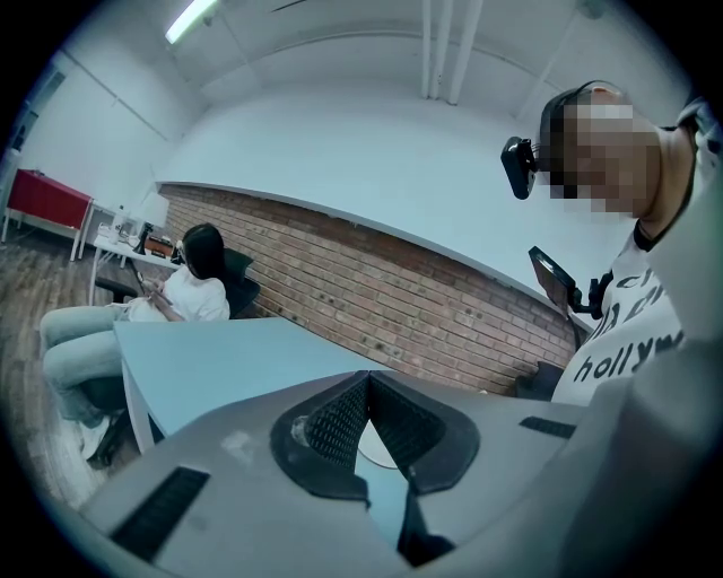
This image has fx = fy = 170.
distance from camera to the point at (285, 384) in cm?

39.5 cm

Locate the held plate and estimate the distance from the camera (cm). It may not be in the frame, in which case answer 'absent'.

absent

Tell me the distance between the camera and the point at (272, 224). [cm]

104.0 cm

depth from camera for the brick wall located at (430, 305)
[cm]
It may not be in the frame, in which case answer 'absent'.

88.2 cm

